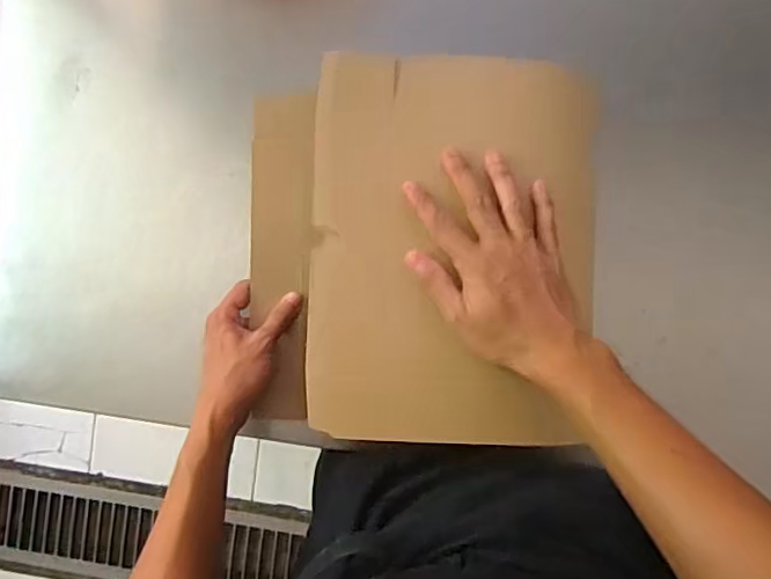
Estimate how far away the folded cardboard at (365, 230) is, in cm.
57.9
